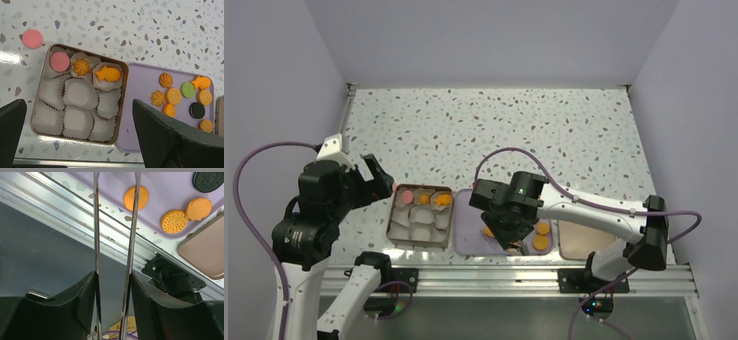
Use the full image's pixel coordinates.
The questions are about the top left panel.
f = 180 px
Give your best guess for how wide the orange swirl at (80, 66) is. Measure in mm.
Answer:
38mm
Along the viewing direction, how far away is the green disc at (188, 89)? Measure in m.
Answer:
0.517m
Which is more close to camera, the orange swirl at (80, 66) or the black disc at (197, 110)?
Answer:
The orange swirl
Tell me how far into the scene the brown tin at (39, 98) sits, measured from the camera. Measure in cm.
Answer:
39.7cm
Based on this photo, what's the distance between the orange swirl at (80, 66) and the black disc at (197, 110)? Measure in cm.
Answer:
35.4cm
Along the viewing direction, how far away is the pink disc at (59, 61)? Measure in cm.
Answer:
40.5cm
